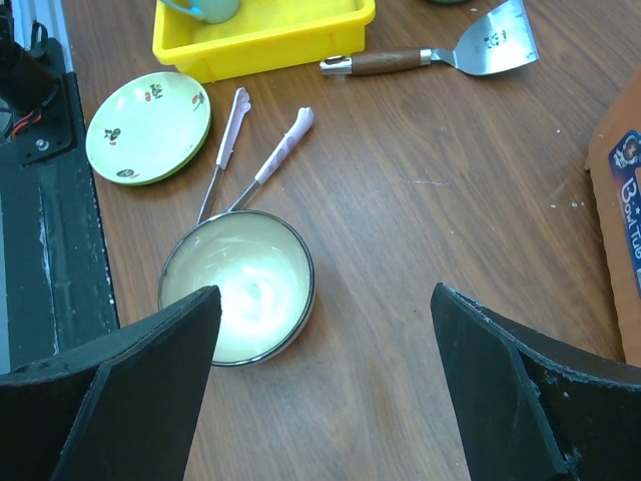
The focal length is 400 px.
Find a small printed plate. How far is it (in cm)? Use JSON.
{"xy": [148, 125], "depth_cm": 46.6}
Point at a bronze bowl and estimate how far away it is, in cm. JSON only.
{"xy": [244, 286], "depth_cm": 37.3}
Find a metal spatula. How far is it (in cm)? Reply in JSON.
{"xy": [481, 45], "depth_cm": 42.9}
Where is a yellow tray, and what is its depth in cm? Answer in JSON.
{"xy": [259, 35], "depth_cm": 41.5}
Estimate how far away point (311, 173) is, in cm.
41.8
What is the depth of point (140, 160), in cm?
44.7
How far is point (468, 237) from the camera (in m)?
0.371
